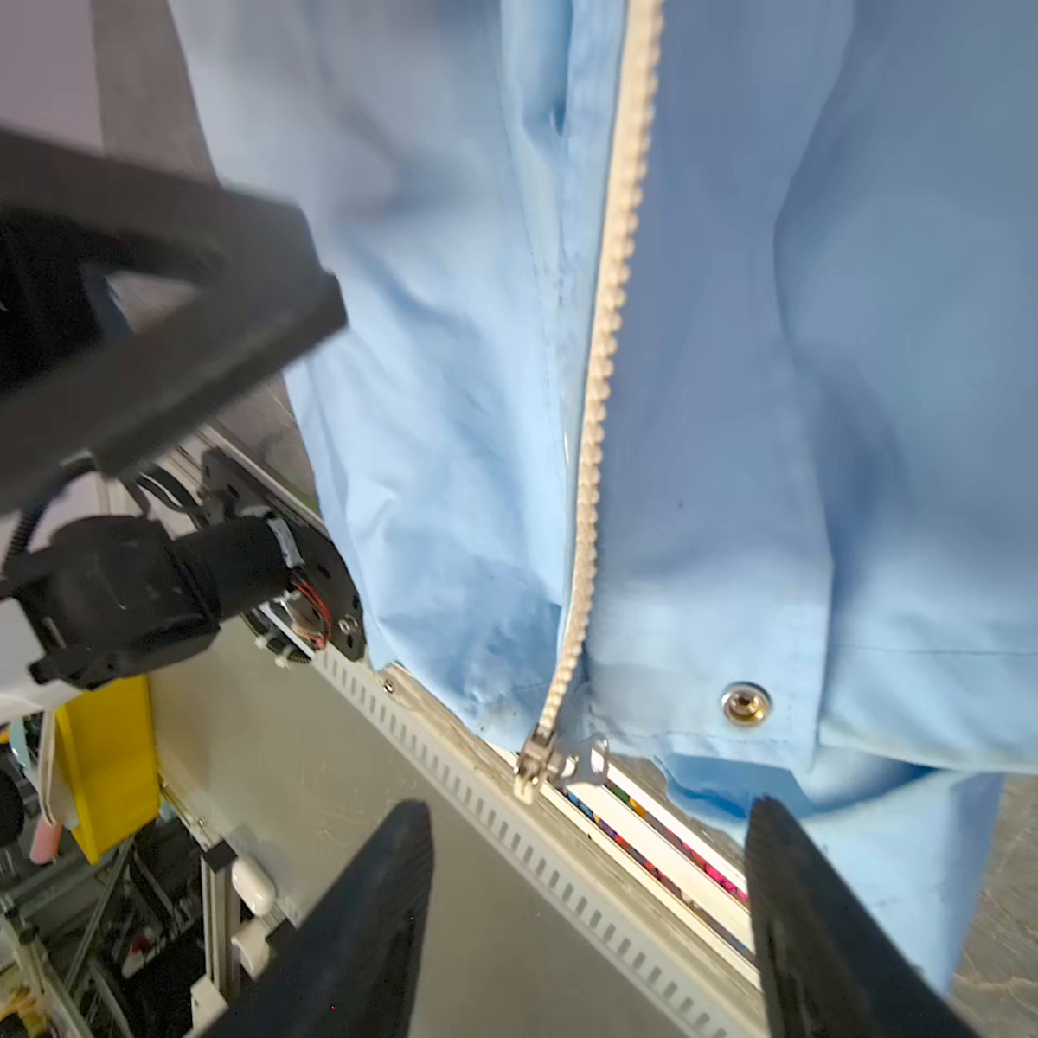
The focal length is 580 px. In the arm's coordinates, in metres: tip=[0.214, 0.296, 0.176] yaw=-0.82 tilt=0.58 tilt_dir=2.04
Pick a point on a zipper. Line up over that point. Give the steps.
Zipper: pixel (540, 762)
Where the gripper would land: (691, 677)
Offset right in the picture ≈ -0.022 m
Offset up in the picture ≈ -0.011 m
Picture right, in the arm's axes = (cos(yaw), sin(yaw)) = (cos(-0.82), sin(-0.82)) = (0.682, -0.731)
Picture up, in the arm's axes = (-sin(yaw), cos(yaw)) = (0.731, 0.682)
Move = offset right × picture right + offset up × picture up = -0.022 × (0.682, -0.731) + (-0.011) × (0.731, 0.682) = (-0.023, 0.009) m
New position = tip + move = (0.214, 0.296) + (-0.023, 0.009) = (0.191, 0.305) m
Distance to move = √((-0.023)² + 0.009²) = 0.025 m
Already lined up (within 0.02 m)? 0.025 ≥ 0.02, so no
